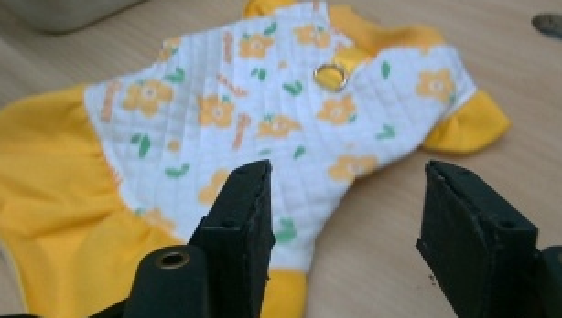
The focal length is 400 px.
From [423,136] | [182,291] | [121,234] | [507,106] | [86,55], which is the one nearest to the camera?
[182,291]

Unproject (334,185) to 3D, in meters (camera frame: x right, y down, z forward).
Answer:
(0.029, 0.015, 0.216)

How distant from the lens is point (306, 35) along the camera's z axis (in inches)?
12.41

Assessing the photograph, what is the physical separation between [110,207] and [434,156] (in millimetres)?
200

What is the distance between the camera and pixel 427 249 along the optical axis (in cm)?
9.4

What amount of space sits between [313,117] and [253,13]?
14.3 centimetres

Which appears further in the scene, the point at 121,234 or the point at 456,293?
the point at 121,234

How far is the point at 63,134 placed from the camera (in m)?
0.264

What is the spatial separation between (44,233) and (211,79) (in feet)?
0.463

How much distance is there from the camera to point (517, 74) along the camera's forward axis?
0.309 m

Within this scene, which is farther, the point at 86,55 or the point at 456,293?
the point at 86,55

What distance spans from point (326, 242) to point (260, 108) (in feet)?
0.343

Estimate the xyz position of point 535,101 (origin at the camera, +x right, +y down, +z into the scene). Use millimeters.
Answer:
(193, -44, 286)

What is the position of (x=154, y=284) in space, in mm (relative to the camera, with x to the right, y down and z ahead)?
(-19, 20, 63)

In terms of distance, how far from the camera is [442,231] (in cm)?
8.7

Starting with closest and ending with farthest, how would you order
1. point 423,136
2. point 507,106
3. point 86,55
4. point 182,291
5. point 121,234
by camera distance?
point 182,291 < point 121,234 < point 423,136 < point 507,106 < point 86,55

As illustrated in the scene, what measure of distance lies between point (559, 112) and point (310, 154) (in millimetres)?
195

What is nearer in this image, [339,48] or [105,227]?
[105,227]

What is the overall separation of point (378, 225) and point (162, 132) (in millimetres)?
145

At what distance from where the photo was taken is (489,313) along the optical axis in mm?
69

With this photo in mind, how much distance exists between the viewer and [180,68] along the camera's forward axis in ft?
0.905

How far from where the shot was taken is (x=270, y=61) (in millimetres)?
303

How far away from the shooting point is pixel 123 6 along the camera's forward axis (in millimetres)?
387
